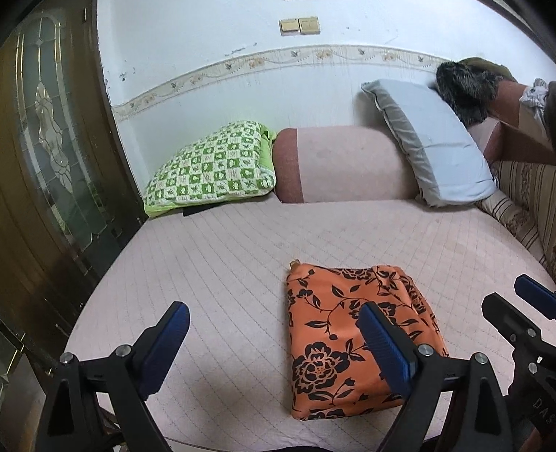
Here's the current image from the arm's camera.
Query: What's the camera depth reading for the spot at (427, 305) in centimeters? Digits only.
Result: 27.3
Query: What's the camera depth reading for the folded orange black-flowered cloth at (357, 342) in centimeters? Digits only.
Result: 25.0
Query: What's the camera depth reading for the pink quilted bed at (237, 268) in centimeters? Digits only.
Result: 49.7
